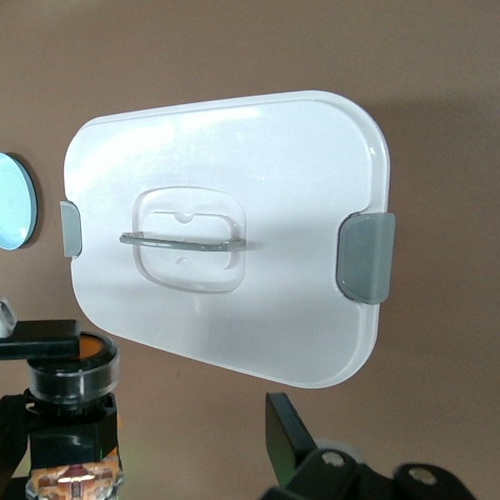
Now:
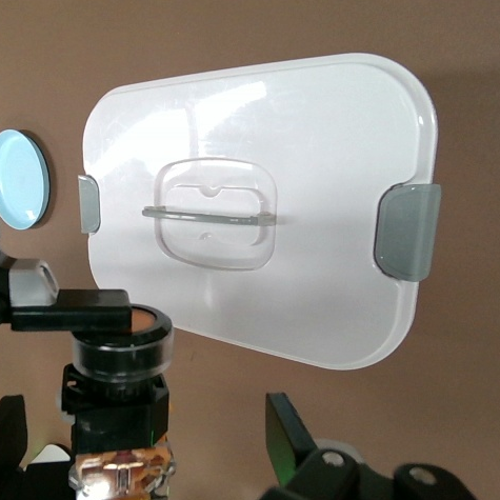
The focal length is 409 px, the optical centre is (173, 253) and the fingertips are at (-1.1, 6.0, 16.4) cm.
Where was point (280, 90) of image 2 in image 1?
[245, 123]
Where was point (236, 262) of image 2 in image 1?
[210, 285]
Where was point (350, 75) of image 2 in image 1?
[307, 111]
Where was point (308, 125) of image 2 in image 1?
[272, 157]
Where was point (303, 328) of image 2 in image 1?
[273, 349]
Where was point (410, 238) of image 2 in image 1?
[367, 264]
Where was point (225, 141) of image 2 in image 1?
[197, 171]
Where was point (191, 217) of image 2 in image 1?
[165, 244]
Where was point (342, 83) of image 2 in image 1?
[301, 118]
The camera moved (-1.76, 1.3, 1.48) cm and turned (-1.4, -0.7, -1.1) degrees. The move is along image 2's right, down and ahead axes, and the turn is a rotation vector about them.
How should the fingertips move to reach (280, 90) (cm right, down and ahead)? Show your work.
In image 1: (245, 123)
Lens distortion: small
Corrected for the turn = (245, 123) rotated by (1.4, 0.7, 1.1) degrees = (253, 113)
Parallax in x = 253 - 280 = -27 px
Pixels from centre = 253 - 173 = 80 px
Depth = (focal length * move right - pixels from centre * move ahead) / parallax = (409 * (-1.76) - 80 * 1.48) / (-27) = (-719.84 - 118.4) / (-27) = -838.24 / (-27) = 31.0 cm
Right of the camera ~ 8.2 cm
Down from the camera ~ -12.5 cm
From the fingertips = (right, down, depth) - fingertips = (8.2, -12.5, 31.0) - (-1.1, 6.0, 16.4) = (9.3, -18.5, 14.6) cm
Between the fingers? no
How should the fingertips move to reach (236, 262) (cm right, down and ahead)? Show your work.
In image 1: (210, 285)
Lens distortion: small
Corrected for the turn = (210, 285) rotated by (1.4, 0.7, 1.1) degrees = (214, 276)
Parallax in x = 214 - 236 = -22 px
Pixels from centre = 214 - 173 = 41 px
Depth = (focal length * move right - pixels from centre * move ahead) / parallax = (409 * (-1.76) - 41 * 1.48) / (-22) = (-719.84 - 60.68) / (-22) = -780.52 / (-22) = 35.5 cm
Right of the camera = (x - centre x) * depth / focal length = (236 - 173) * 35.5 / 409 = 5.5 cm
Down from the camera = (y - centre y) * depth / focal length = (262 - 253) * 35.5 / 409 = 0.8 cm
From the fingertips = (right, down, depth) - fingertips = (5.5, 0.8, 35.5) - (-1.1, 6.0, 16.4) = (6.6, -5.2, 19.1) cm
Between the fingers? no
